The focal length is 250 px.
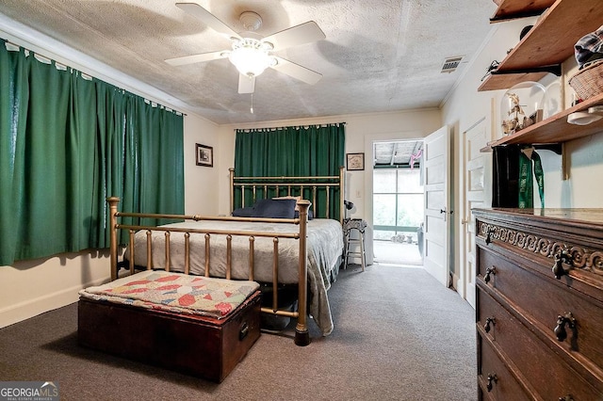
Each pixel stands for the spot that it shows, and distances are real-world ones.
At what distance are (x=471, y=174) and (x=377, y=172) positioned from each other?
4860 mm

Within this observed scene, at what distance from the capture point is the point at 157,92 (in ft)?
10.6

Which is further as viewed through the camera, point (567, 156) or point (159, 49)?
point (159, 49)

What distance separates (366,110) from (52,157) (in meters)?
3.79

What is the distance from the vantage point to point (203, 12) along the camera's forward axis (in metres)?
1.40

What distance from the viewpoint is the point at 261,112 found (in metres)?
3.95

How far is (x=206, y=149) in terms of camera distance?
4348mm

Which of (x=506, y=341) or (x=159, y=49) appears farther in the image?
(x=159, y=49)

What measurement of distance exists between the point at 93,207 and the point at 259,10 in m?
2.46

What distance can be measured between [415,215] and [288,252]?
609cm

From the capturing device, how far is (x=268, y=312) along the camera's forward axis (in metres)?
1.91

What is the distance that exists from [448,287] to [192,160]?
13.5ft

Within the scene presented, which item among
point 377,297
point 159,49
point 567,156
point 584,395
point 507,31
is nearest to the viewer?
point 584,395

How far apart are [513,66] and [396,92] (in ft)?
6.63

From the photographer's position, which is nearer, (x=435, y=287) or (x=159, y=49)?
(x=159, y=49)

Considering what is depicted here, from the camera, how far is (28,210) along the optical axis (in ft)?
6.91

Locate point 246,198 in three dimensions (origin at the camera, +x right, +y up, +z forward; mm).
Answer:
(-991, 42, 4453)

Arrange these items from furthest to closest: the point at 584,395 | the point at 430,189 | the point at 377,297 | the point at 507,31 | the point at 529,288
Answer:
the point at 430,189 → the point at 377,297 → the point at 507,31 → the point at 529,288 → the point at 584,395

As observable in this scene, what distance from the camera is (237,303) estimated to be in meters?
1.57

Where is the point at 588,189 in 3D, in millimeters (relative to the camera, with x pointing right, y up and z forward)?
(1266, 48, 1093)

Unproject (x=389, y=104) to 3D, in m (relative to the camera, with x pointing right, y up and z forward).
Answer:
(1.27, 1.40, 3.58)

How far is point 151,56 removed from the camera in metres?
2.38

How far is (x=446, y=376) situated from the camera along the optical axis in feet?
4.99
